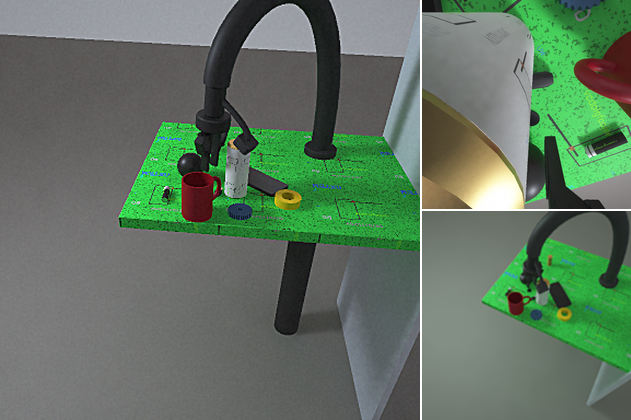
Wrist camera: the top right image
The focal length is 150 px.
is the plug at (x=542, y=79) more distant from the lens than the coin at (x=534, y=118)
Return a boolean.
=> False
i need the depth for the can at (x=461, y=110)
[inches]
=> 0.7 in.
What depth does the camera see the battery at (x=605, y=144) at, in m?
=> 0.178 m.
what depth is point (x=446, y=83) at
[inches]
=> 0.7 in.
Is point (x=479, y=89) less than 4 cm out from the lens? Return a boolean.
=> True
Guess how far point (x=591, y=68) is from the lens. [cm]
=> 11.2 cm.
